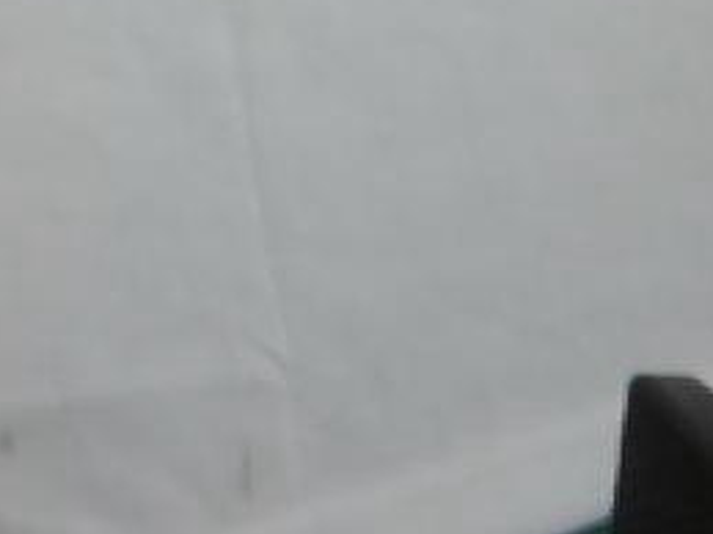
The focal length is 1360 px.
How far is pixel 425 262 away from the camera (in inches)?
11.82

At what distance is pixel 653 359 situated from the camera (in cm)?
32.9

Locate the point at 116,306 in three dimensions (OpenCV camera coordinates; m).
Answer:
(-0.047, 0.008, 0.267)

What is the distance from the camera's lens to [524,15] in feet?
1.030

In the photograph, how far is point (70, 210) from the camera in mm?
262

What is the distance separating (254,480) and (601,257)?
0.324ft

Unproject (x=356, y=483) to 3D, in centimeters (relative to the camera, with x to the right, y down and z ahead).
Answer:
(0.0, 4.5, 29.1)

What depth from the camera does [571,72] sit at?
1.048 feet

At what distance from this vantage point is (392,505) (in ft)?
0.965

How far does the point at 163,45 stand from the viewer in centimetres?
27.1

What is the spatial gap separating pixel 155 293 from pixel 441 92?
0.264 feet

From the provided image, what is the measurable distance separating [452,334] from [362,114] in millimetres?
53

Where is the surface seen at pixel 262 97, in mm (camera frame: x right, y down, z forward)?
(-19, -35, 281)

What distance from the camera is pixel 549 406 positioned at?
0.315 metres

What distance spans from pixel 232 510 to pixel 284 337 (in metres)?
0.036

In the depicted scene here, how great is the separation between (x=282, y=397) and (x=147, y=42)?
0.078 metres

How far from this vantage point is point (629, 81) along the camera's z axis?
0.326 metres

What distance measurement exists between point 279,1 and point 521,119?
66 millimetres
